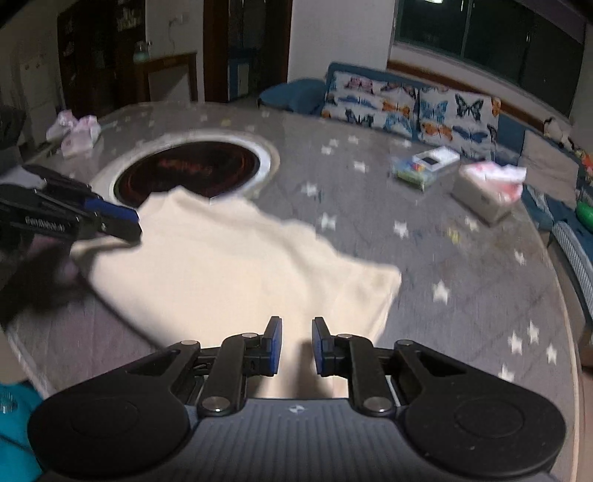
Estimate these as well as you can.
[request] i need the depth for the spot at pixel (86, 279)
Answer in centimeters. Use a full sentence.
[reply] Relative to the camera, the spot at pixel (86, 279) sits at a depth of 21.2 centimeters.
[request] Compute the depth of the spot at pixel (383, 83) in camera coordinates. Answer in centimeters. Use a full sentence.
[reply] The spot at pixel (383, 83) lies at roughly 159.1 centimeters from the camera.
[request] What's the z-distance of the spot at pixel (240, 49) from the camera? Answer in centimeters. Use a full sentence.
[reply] From the lens, the spot at pixel (240, 49) is about 272.2 centimeters away.
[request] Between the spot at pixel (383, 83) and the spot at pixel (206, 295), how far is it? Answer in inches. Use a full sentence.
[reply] The direct distance between the spot at pixel (206, 295) and the spot at pixel (383, 83) works out to 78.2 inches.
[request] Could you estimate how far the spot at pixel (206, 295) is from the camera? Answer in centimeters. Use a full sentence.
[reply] The distance between the lens and the spot at pixel (206, 295) is 20.5 centimeters.
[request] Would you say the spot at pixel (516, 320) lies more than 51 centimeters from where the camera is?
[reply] No
